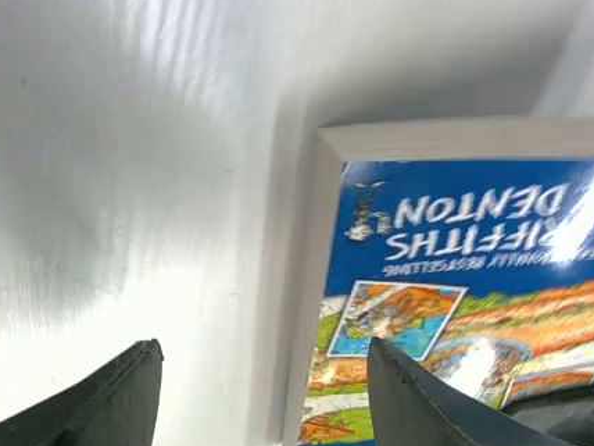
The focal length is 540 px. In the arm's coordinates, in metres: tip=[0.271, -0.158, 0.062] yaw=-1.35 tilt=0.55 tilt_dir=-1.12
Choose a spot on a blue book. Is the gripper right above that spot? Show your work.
Blue book: pixel (515, 249)
Going straight down, the gripper lands at: (193, 263)
Gap right in the picture ≈ 0.087 m
Gap up in the picture ≈ 0.006 m
Picture right, in the arm's axes = (cos(yaw), sin(yaw)) = (cos(-1.35), sin(-1.35)) = (0.219, -0.976)
Picture up, in the arm's axes = (-sin(yaw), cos(yaw)) = (0.976, 0.219)
Move = gap right * picture right + gap up * picture up = 0.087 * (0.219, -0.976) + 0.006 * (0.976, 0.219) = (0.025, -0.084) m
Goal = tip + move = (0.271, -0.158) + (0.025, -0.084) = (0.296, -0.242) m
Distance to move = sqrt(0.025^2 + (-0.084)^2) = 0.088 m
Lined up (within 0.02 m)? 0.088 >= 0.02, so no
